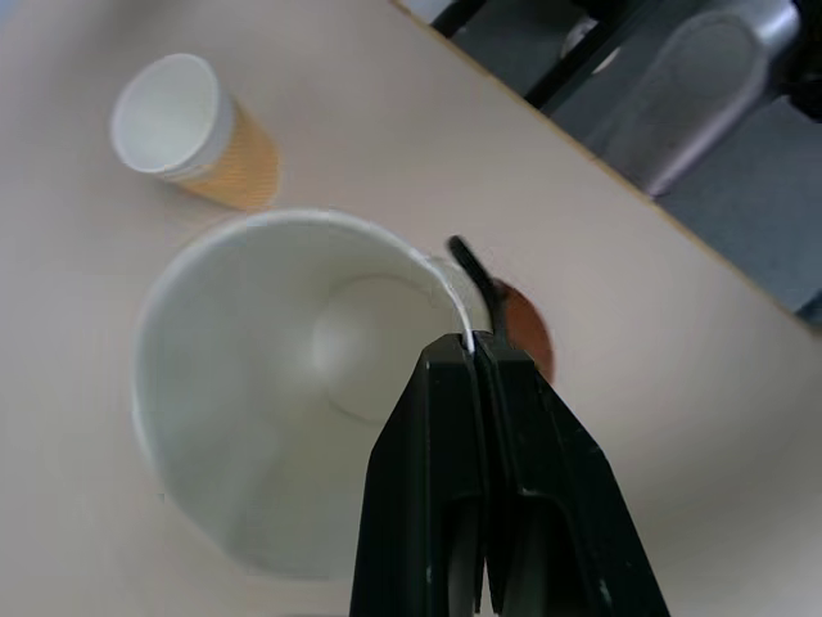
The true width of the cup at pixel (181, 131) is 5.9 centimeters.
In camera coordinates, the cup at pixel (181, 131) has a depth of 27.6 centimeters.
